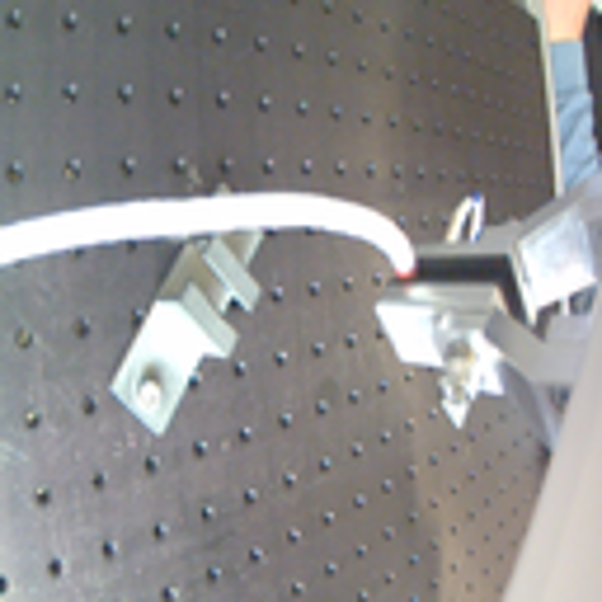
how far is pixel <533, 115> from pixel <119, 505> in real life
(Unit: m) Approximately 0.435 m.
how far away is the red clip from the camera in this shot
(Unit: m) This image doesn't seem to have a red clip in it.
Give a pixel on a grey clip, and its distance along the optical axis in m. <190, 317>, 0.197 m
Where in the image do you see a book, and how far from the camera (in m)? I'd need a view that shows the book, and this one doesn't.
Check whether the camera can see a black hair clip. No.
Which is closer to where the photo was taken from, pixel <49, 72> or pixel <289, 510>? The nearer one is pixel <49, 72>.
